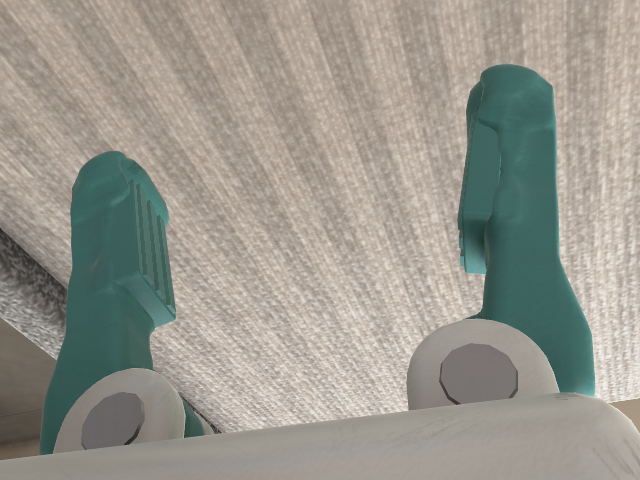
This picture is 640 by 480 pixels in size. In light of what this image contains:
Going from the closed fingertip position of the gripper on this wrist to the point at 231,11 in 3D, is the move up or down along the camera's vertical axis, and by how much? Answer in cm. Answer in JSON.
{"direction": "up", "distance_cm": 11.1}

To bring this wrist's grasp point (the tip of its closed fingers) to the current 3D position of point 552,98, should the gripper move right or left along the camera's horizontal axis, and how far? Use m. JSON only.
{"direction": "right", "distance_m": 0.048}

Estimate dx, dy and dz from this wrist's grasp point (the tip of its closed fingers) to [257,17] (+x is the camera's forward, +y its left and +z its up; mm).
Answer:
(182, 33, 108)

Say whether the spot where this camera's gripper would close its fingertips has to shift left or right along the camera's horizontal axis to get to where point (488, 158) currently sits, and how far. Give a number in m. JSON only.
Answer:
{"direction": "right", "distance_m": 0.033}

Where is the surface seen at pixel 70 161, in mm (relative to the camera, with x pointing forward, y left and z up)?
(375, 180, 57)

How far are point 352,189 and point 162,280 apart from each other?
11.87 inches

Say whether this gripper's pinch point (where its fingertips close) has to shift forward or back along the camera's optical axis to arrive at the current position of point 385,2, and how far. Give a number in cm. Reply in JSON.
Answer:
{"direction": "forward", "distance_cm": 17.7}

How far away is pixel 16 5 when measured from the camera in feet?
0.97

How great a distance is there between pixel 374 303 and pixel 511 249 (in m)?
0.42

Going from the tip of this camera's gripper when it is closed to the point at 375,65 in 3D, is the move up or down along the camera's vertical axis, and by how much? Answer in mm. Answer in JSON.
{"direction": "up", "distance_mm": 88}

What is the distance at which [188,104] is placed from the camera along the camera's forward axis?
0.34 metres

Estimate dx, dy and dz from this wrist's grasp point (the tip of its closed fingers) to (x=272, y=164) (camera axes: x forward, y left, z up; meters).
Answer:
(0.258, 0.031, 0.034)

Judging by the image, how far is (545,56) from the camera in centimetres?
32.2

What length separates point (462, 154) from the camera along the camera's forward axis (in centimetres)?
37.4

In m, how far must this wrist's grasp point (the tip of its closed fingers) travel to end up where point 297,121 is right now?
0.24

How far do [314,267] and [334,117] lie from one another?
0.15 m

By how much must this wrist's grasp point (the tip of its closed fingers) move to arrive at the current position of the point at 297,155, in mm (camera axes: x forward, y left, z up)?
(252, 13, 39)

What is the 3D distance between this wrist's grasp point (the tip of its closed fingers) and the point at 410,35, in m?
0.22

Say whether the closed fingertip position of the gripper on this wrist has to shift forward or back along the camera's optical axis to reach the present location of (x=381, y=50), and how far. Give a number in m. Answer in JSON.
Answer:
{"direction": "forward", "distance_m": 0.197}

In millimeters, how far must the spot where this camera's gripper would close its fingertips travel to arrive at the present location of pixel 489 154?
45
